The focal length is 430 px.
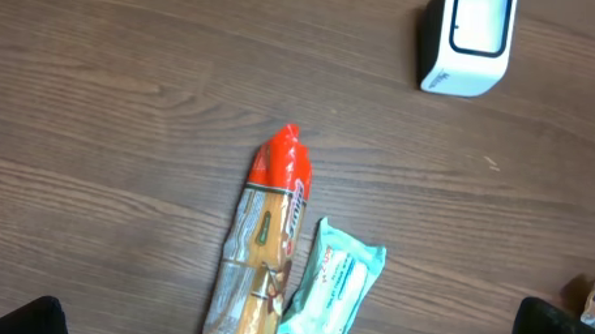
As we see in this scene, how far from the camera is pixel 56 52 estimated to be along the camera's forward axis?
0.450 m

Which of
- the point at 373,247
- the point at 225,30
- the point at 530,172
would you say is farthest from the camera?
the point at 530,172

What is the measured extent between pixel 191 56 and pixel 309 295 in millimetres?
294

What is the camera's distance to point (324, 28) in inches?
20.85

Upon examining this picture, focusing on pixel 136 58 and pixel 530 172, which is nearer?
pixel 136 58

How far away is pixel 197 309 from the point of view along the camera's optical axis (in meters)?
0.421

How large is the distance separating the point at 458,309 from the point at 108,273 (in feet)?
1.248

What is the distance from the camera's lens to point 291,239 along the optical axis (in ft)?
1.360

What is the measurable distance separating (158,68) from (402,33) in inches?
12.17

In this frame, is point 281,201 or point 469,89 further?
point 469,89

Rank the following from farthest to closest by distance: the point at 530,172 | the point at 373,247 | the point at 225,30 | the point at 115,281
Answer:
1. the point at 530,172
2. the point at 225,30
3. the point at 373,247
4. the point at 115,281

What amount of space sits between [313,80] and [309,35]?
0.193 feet

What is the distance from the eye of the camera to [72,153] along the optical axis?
429 millimetres

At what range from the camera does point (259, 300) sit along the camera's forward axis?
1.265ft

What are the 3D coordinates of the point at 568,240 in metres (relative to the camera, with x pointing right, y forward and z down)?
(0.338, 0.536, 0.092)

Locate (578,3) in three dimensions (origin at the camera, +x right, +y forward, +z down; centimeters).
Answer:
(38.1, 58.5, -22.2)

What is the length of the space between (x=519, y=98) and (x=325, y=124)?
10.80 inches

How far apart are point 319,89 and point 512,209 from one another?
0.280 meters

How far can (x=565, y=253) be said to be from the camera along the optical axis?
531mm

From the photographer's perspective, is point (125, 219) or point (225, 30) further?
point (225, 30)

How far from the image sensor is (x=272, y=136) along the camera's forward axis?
1.579 ft

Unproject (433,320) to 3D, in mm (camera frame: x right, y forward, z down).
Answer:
(151, 474, 171)

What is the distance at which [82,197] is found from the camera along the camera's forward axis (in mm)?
422
